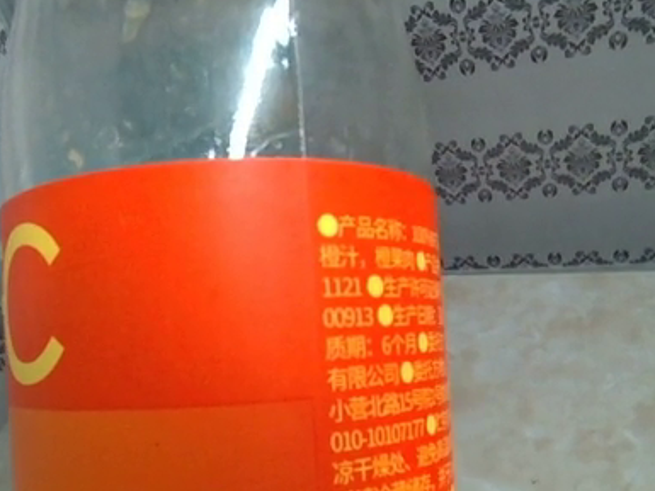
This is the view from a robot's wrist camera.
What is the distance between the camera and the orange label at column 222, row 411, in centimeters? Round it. 6 centimeters.
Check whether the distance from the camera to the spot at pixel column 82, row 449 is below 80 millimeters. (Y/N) Y.
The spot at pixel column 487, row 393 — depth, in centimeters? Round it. 53 centimeters.
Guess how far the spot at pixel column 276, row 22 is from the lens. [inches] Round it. 3 inches.
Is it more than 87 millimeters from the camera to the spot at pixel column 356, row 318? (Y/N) N.
